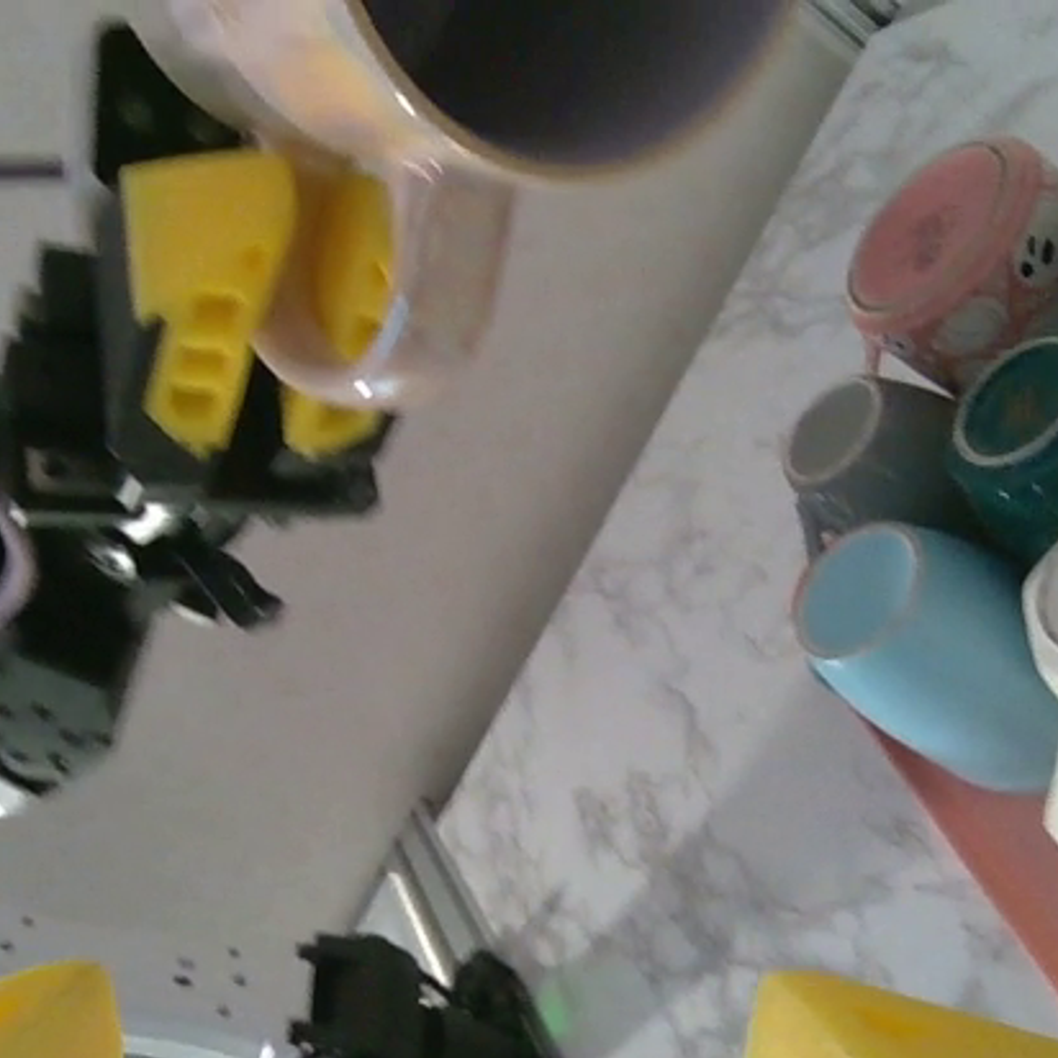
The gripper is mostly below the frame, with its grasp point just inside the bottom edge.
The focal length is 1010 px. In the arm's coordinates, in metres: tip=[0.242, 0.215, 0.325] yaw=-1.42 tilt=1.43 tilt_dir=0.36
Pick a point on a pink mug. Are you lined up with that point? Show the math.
Pink mug: at (969, 263)
Going straight down, the gripper lands: right of the image
Error right in the image ~ 0.074 m (measured parallel to the ground, though from here the point appears left of the landing spot)
Error up in the image ~ 0.329 m
Image right, in the arm's axes = (cos(yaw), sin(yaw)) = (cos(-1.42), sin(-1.42)) = (0.150, -0.989)
Image up, in the arm's axes = (-sin(yaw), cos(yaw)) = (0.989, 0.150)
Move = error right * image right + error up * image up = 0.074 * (0.150, -0.989) + 0.329 * (0.989, 0.150) = (0.336, -0.024) m
Target = tip + move = (0.242, 0.215) + (0.336, -0.024) = (0.578, 0.191) m
Distance to move = sqrt(0.336**2 + (-0.024)**2) = 0.337 m
Lined up (within 0.02 m)? 0.337 >= 0.02, so no
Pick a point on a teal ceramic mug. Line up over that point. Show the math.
Teal ceramic mug: at (910, 627)
Going straight down, the gripper lands: right of the image
Error right in the image ~ -0.020 m
Error up in the image ~ 0.222 m
Image right, in the arm's axes = (cos(yaw), sin(yaw)) = (cos(-1.42), sin(-1.42)) = (0.150, -0.989)
Image up, in the arm's axes = (-sin(yaw), cos(yaw)) = (0.989, 0.150)
Move = error right * image right + error up * image up = -0.020 * (0.150, -0.989) + 0.222 * (0.989, 0.150) = (0.217, 0.053) m
Target = tip + move = (0.242, 0.215) + (0.217, 0.053) = (0.459, 0.268) m
Distance to move = sqrt(0.217**2 + 0.053**2) = 0.223 m
Lined up before the move (within 0.02 m)? 0.223 >= 0.02, so no
